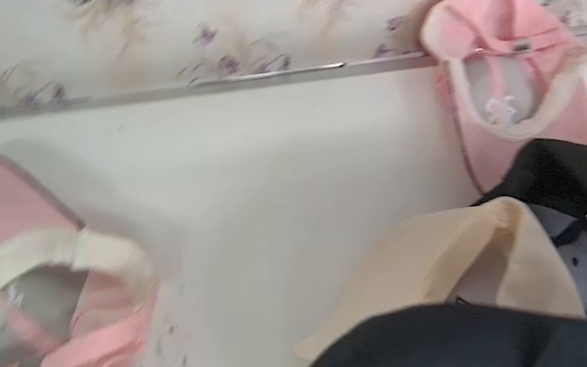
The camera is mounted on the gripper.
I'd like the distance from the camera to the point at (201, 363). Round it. 43 centimetres from the camera.
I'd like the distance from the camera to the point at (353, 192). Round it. 51 centimetres from the camera.
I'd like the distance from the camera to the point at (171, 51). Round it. 56 centimetres from the camera.
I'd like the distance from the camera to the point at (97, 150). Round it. 53 centimetres from the camera.
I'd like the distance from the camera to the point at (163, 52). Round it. 56 centimetres from the camera.
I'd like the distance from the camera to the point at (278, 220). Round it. 50 centimetres from the camera.
